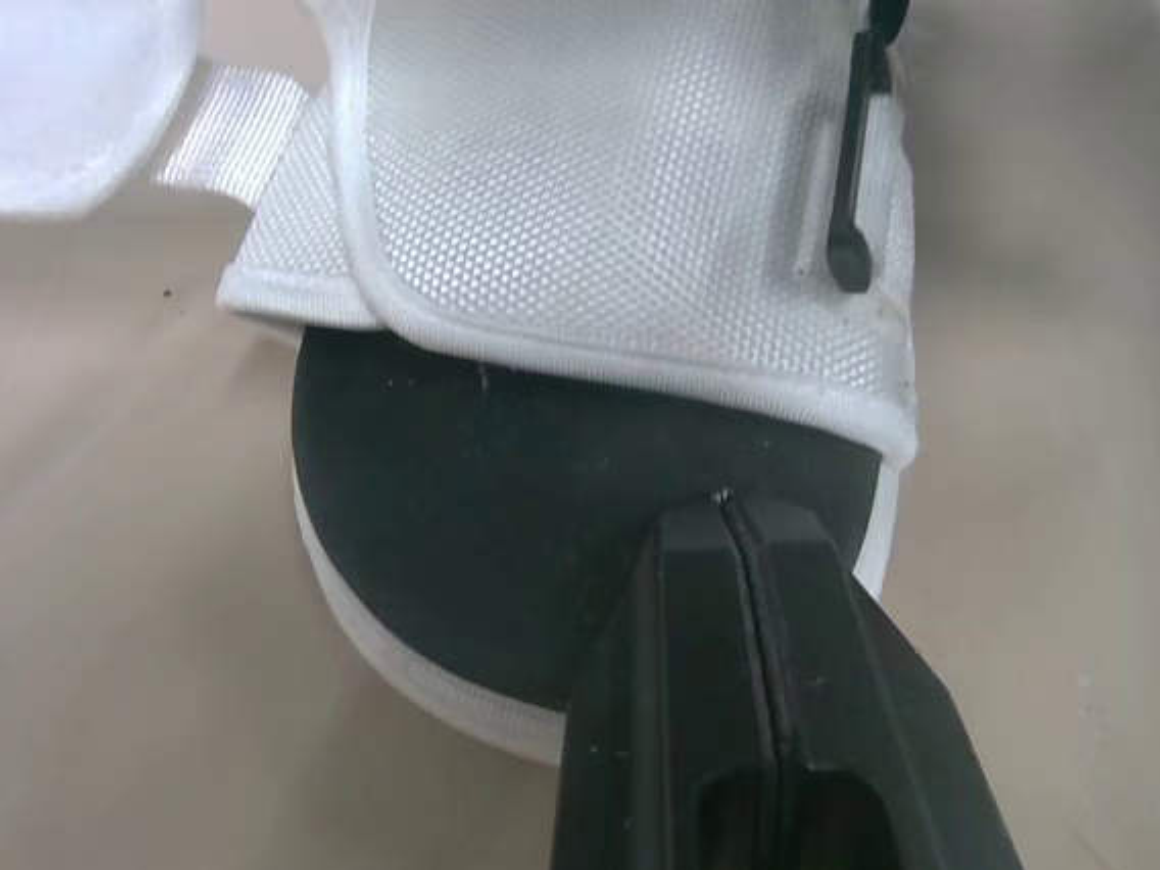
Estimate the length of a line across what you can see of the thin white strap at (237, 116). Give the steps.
Actual span: about 2.2 cm
Opposite edges: (204, 190), (259, 69)
Span in the image = sqrt((259 - 204)^2 + (190 - 69)^2) = 133 px
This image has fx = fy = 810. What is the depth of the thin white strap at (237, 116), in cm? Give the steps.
Depth = focal length * actual span / span in the image = 810 * 2.2 / 133 = 13.4 cm
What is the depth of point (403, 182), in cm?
10.7
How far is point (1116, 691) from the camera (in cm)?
10.6
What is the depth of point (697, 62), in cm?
10.8
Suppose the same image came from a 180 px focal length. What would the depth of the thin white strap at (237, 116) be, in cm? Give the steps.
Depth = focal length * actual span / span in the image = 180 * 2.2 / 133 = 3.0 cm
